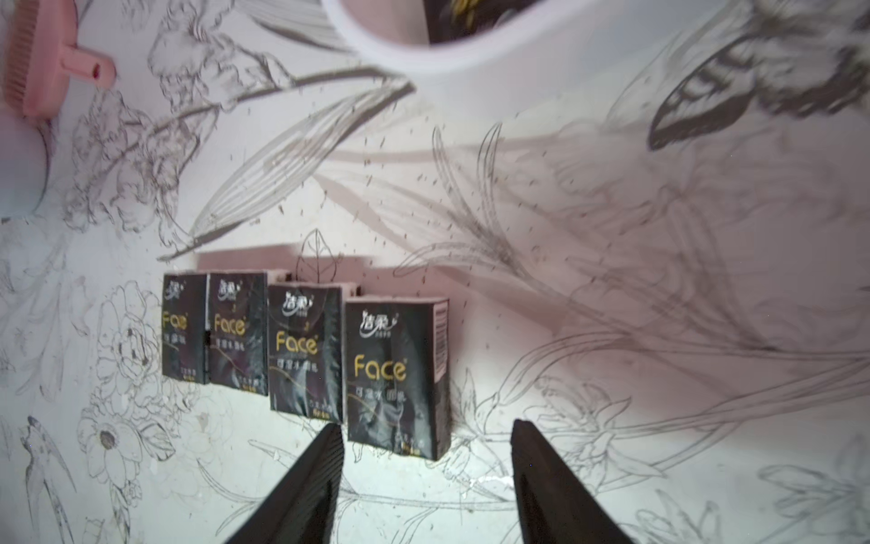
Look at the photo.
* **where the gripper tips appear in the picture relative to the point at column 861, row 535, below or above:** above
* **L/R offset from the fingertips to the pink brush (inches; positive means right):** -13.1
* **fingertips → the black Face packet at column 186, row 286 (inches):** 7.0
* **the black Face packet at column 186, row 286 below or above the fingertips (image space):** above
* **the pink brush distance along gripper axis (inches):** 10.3
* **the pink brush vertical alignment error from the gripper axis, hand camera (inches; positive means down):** -4.7
